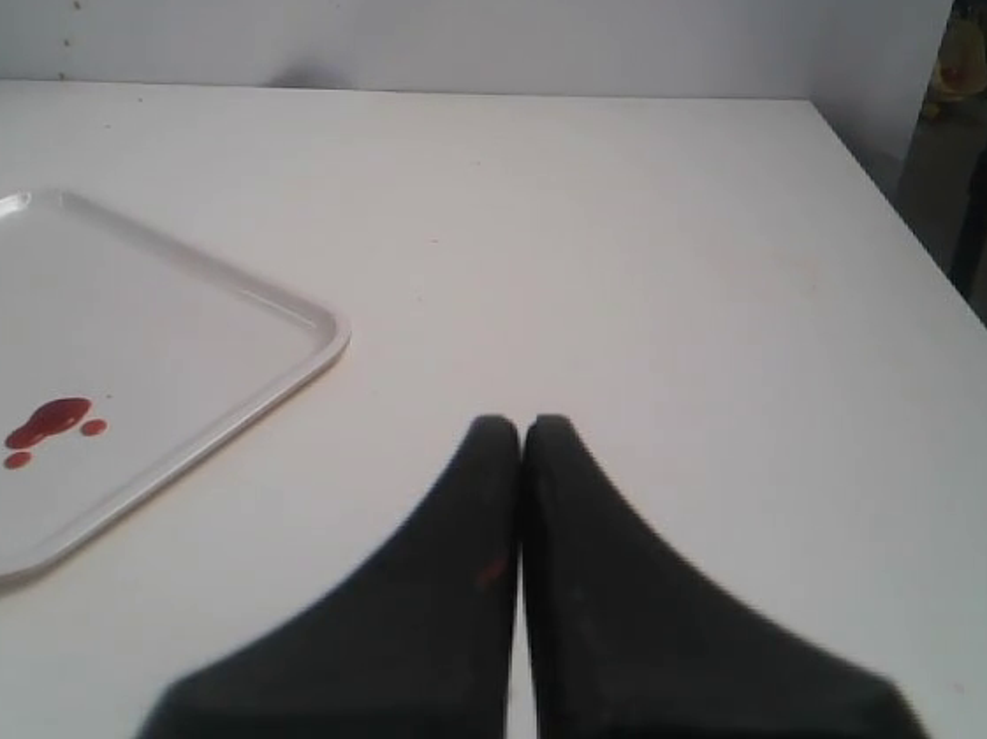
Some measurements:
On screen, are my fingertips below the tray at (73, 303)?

Yes.

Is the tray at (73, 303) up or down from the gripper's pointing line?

You'd move down.

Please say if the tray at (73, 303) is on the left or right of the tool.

My answer: left.

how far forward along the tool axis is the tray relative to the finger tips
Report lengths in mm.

That'd be 312 millimeters.

